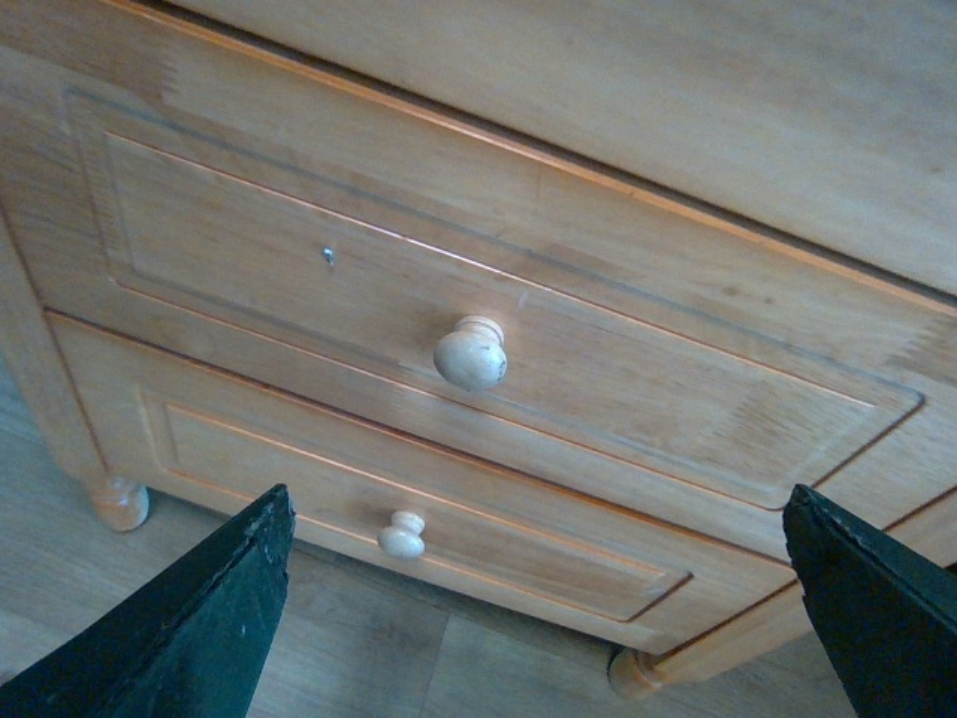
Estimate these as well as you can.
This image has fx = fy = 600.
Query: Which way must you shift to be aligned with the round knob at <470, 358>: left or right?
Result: left
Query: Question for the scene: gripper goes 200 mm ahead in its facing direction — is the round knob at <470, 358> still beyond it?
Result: no
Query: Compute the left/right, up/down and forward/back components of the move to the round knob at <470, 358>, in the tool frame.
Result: left by 11 mm, down by 26 mm and forward by 95 mm
